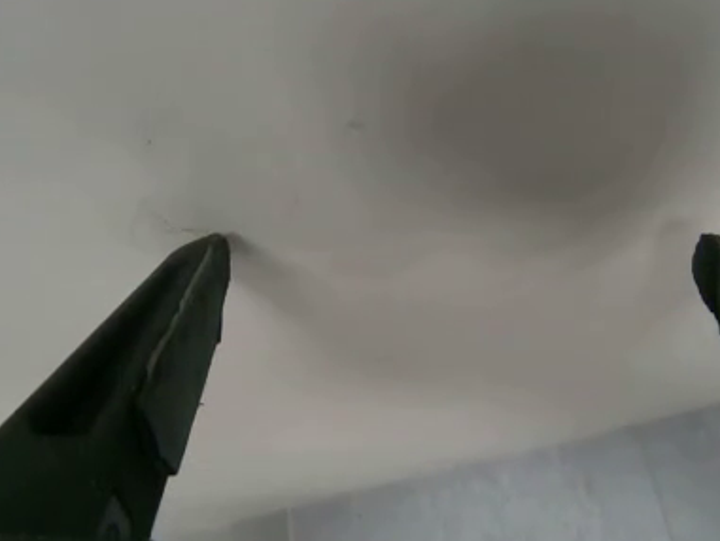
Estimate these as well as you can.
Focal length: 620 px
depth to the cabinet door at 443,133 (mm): 148
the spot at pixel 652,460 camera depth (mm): 668
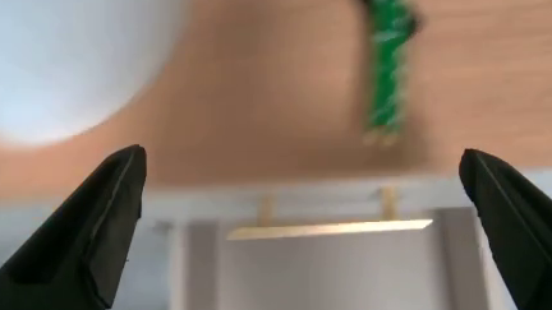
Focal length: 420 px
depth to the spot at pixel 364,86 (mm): 233
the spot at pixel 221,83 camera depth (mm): 243
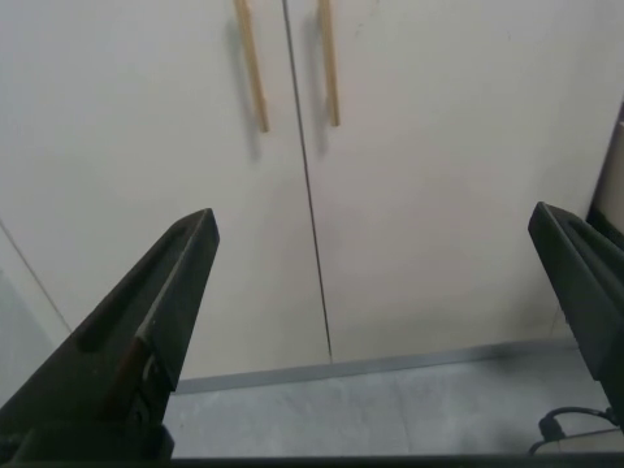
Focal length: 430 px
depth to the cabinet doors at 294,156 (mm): 555
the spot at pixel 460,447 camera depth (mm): 737
